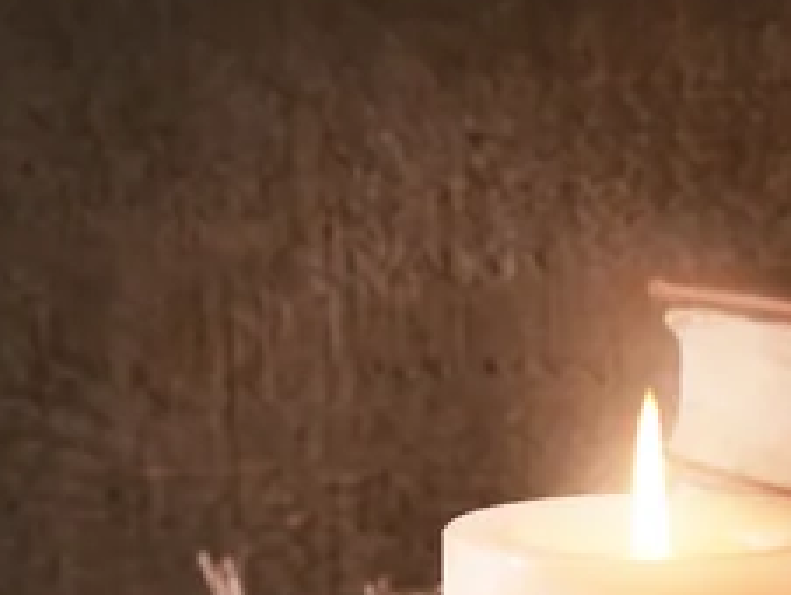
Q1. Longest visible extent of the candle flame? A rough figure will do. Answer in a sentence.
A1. Based on the photo, the length of the candle flame is estimated at 0.03 m.

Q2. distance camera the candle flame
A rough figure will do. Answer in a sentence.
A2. The camera sees the candle flame at a depth of 0.84 m.

